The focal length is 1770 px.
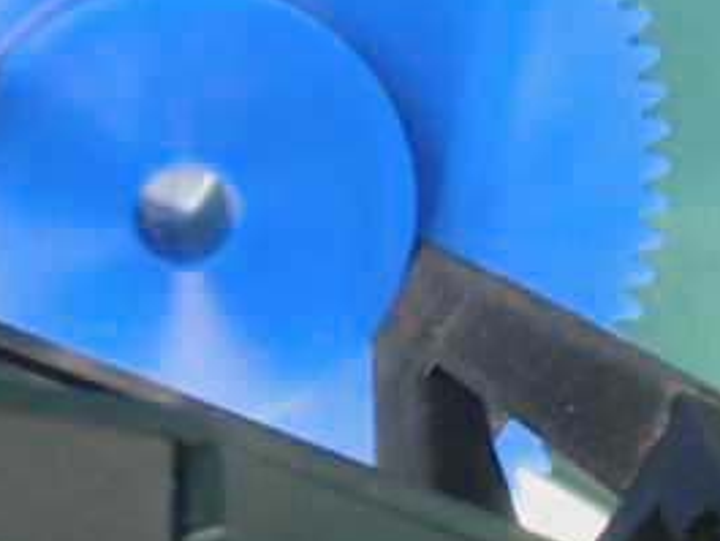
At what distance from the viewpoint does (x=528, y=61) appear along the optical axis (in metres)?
0.179

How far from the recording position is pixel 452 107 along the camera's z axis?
0.587 ft

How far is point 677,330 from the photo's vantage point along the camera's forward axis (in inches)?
12.27

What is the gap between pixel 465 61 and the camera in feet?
0.584

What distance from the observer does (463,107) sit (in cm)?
17.9
